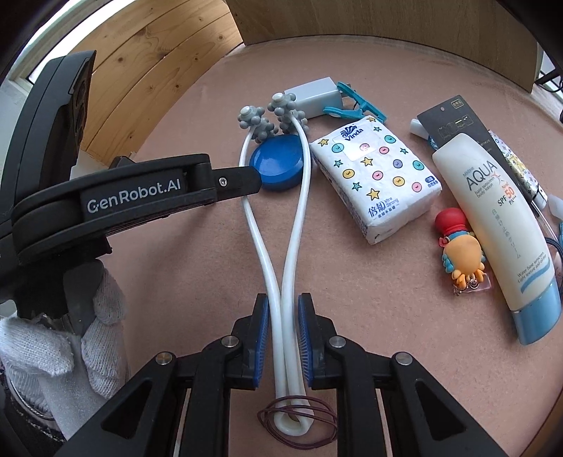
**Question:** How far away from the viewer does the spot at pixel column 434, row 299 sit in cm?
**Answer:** 10.2 cm

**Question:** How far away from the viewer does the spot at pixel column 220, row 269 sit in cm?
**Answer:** 15.8 cm

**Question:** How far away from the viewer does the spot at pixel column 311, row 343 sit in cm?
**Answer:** 7.3 cm

